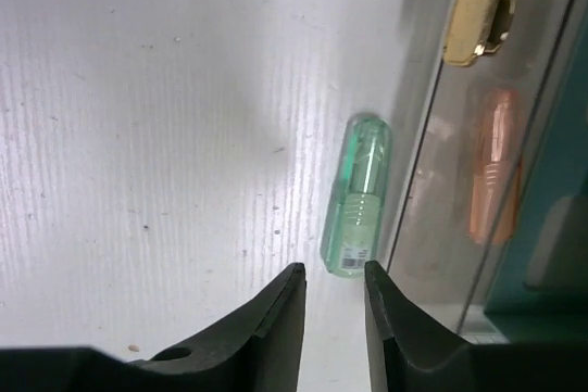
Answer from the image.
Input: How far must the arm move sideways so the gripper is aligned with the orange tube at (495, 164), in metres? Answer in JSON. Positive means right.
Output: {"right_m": 0.086}
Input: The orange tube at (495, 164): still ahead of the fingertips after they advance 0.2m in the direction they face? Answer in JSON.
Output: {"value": false}
